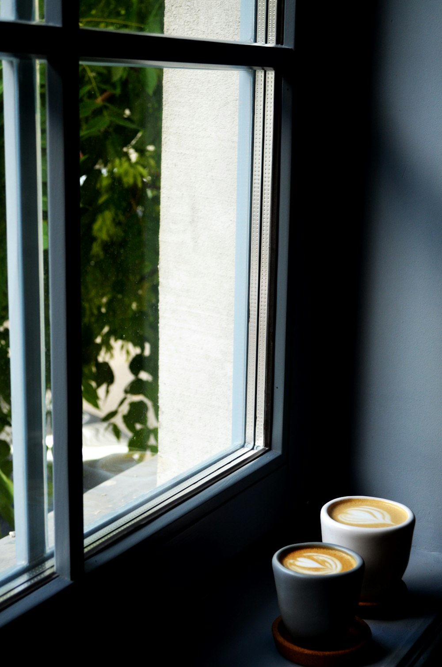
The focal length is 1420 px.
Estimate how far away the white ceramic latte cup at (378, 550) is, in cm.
140.1
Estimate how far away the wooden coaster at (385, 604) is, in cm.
142.8
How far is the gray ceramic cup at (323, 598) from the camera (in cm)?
132.0
